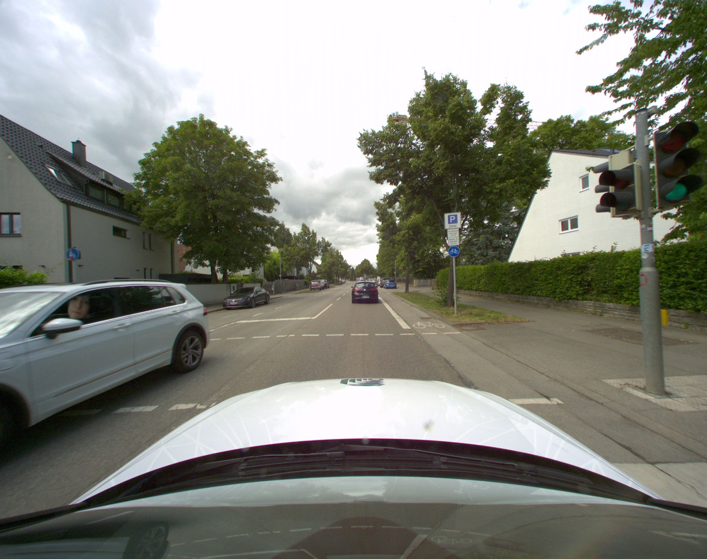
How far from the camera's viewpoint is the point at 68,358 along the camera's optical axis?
2858mm

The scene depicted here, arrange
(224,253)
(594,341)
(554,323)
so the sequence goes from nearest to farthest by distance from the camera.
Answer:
1. (594,341)
2. (554,323)
3. (224,253)

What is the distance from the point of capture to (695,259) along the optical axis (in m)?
5.90

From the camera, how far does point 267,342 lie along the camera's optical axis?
660 cm

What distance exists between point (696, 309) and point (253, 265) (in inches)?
1034

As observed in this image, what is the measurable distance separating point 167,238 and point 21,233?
6995mm

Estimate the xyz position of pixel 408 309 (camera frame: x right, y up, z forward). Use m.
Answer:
(2.45, -1.54, 12.92)

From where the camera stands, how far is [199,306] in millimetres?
5067

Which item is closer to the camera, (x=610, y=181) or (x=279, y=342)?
(x=610, y=181)

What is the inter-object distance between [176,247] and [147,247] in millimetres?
4431

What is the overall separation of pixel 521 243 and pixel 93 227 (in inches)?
1311

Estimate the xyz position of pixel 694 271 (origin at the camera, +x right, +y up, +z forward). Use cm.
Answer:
(766, 14, 604)

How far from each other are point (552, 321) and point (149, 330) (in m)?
9.90

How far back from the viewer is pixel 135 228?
64.2 feet

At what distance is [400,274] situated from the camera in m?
60.3

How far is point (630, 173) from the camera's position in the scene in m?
3.31

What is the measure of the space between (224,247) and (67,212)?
806 cm

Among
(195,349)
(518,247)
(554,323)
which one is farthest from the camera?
(518,247)

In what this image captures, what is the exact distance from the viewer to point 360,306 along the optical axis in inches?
576

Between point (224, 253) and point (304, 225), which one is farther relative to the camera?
point (304, 225)

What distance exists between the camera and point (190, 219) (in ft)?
65.3

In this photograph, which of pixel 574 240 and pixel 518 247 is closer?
pixel 574 240

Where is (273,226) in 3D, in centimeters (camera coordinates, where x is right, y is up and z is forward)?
(-793, 475, 2476)
